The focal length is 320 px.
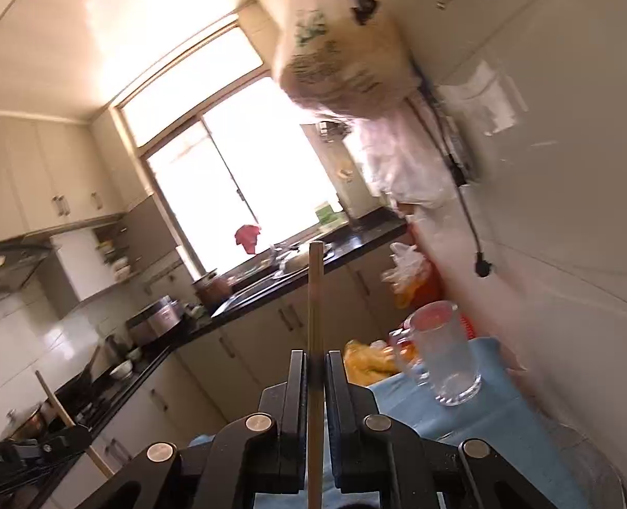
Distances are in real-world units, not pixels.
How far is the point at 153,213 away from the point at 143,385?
124.7 centimetres

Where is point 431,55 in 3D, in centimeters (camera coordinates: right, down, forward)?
(17.7, -30.4, 38.9)

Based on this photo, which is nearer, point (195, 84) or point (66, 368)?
point (66, 368)

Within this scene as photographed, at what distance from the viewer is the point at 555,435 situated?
0.39 meters

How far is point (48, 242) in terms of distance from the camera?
1.16 m

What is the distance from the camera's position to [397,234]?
55.59 inches

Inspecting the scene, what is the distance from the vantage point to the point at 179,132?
6.661ft

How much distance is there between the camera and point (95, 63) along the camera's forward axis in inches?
55.80

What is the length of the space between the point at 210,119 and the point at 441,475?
7.609 ft

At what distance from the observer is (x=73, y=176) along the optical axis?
5.249 ft

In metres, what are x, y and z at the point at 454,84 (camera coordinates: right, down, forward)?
(0.204, -0.251, 0.384)

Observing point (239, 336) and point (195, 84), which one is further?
point (195, 84)

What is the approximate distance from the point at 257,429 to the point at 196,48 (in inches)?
99.89

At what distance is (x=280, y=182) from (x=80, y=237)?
134.7 cm

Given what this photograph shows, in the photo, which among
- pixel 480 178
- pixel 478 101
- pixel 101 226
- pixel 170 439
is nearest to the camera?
pixel 478 101

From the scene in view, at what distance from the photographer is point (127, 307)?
2110 mm

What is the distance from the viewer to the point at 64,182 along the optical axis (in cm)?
149.3
